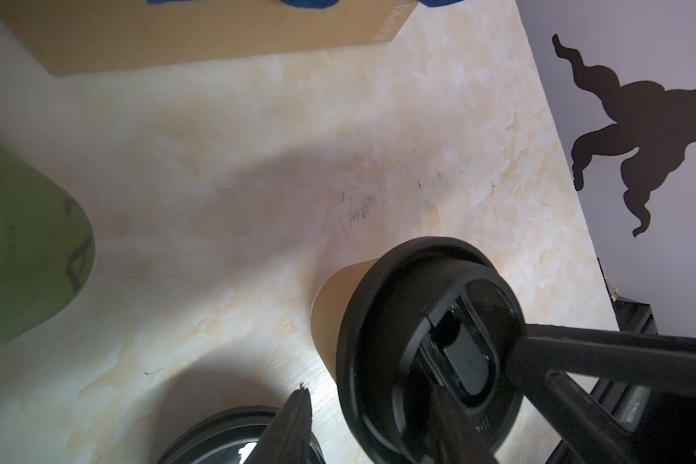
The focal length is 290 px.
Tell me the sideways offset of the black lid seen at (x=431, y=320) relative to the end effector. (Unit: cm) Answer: Right: 2.3 cm
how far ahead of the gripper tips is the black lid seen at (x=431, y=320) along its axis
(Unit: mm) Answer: 14 mm
